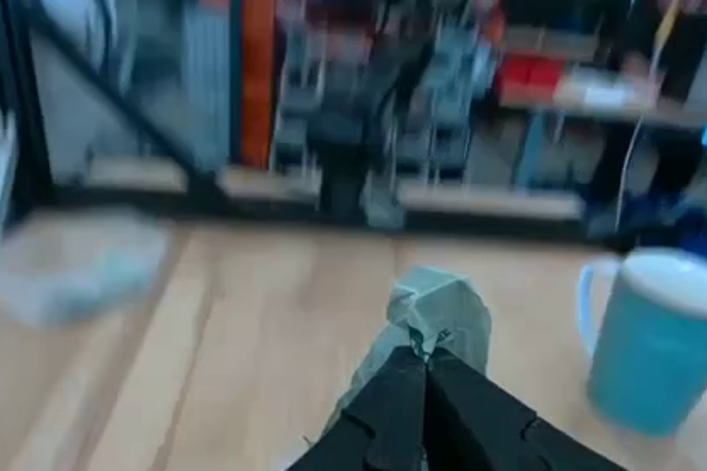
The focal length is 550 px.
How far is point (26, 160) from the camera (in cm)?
60.7
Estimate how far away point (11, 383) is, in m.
0.40
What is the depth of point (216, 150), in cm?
275.2
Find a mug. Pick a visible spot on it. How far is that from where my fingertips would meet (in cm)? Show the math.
Where the fingertips would meet: at (419, 368), depth ≈ 10.9 cm
Mug: at (680, 303), depth ≈ 36.9 cm
Forward = object depth − fingertip depth = 36.9 − 10.9 = 26.0 cm
Right of the fingertips ≈ 20.2 cm
Down from the fingertips ≈ 0.1 cm
Distance = √(forward² + right² + down²) = √(26.0² + 20.2² + 0.1²) = 32.9 cm
